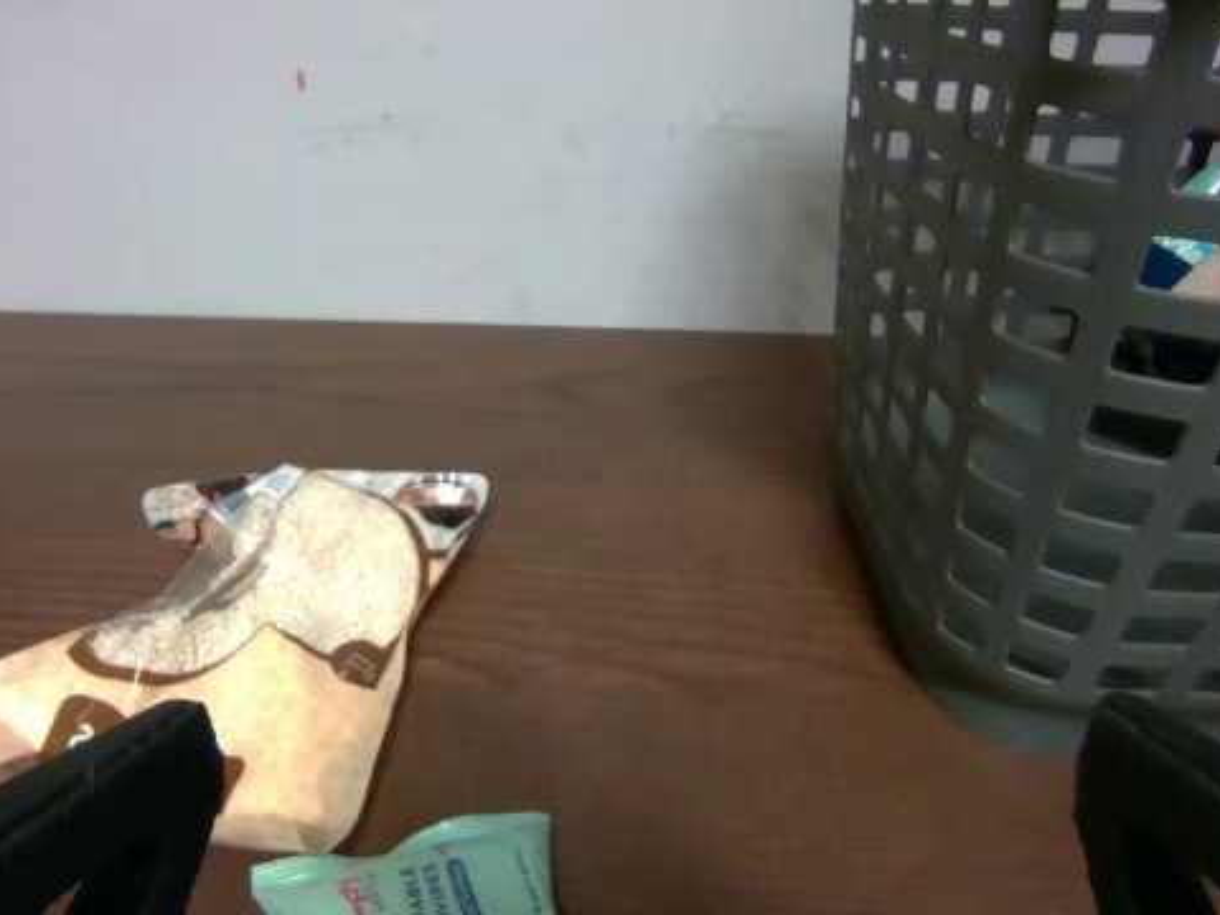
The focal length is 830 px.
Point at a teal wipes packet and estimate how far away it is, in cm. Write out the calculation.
Location: (468, 867)
Opposite edges: (257, 864), (547, 864)
Apparent size = 547 − 257 = 290 px
Actual size ≈ 8.2 cm
Depth = focal length × actual size ÷ apparent size = 830 × 8.2 ÷ 290 = 23.5 cm
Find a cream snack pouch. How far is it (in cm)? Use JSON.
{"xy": [265, 636], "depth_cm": 31.0}
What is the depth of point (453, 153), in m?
0.549
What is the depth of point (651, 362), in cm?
57.2
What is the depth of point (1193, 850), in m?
0.064
